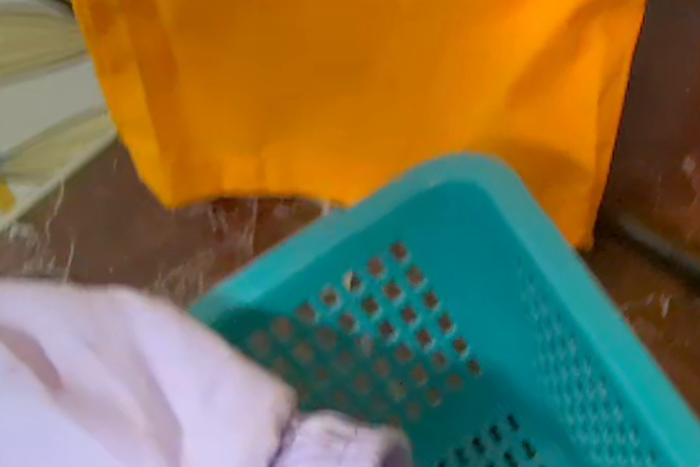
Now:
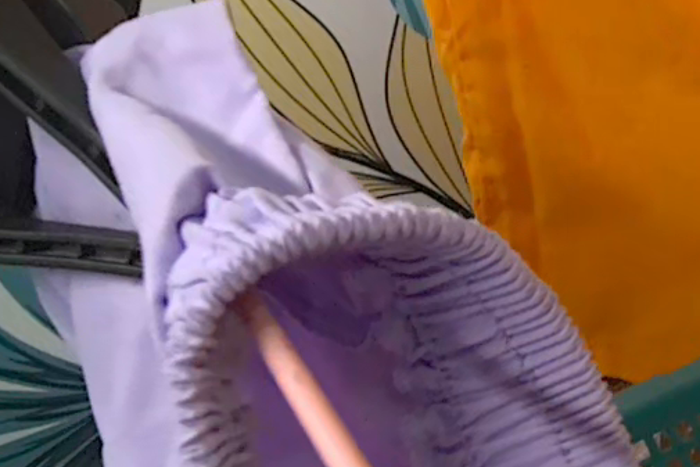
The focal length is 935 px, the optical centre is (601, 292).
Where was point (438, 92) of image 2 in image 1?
out of view
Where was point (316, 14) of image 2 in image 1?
out of view
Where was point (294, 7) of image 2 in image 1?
out of view
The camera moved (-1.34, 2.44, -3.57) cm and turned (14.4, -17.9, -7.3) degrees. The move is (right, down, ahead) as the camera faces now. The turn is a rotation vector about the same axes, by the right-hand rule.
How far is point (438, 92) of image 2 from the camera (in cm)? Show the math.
Match in image 1: out of view, so can't triangulate
Depth by eye ≈ 73.1 cm
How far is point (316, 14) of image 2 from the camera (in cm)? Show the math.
Match in image 1: out of view, so can't triangulate
Depth by eye ≈ 67.3 cm
